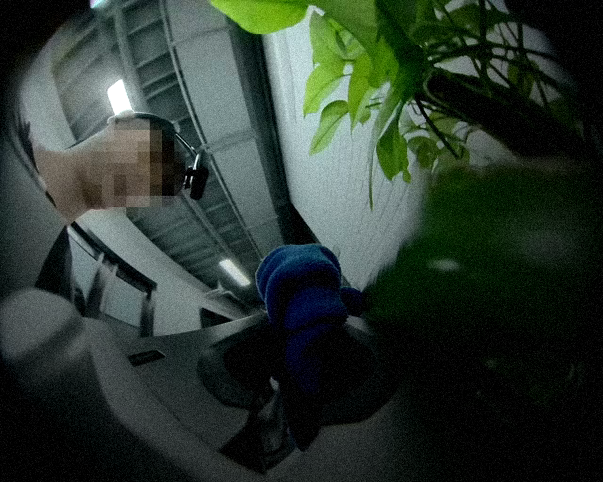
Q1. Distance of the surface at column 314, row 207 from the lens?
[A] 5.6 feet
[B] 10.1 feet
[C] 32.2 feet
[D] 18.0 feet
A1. [A] 5.6 feet

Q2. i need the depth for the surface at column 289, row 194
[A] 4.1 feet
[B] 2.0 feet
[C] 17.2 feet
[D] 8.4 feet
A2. [D] 8.4 feet

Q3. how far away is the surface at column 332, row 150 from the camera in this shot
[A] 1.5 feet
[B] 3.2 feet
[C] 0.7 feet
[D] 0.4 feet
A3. [B] 3.2 feet

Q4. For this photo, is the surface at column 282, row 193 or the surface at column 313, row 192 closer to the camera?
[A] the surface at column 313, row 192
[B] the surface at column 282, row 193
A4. [A] the surface at column 313, row 192

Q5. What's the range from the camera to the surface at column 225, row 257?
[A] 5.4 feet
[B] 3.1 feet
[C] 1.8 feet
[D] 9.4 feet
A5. [D] 9.4 feet

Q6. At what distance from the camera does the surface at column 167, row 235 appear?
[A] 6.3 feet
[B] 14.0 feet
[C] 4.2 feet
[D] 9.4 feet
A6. [A] 6.3 feet

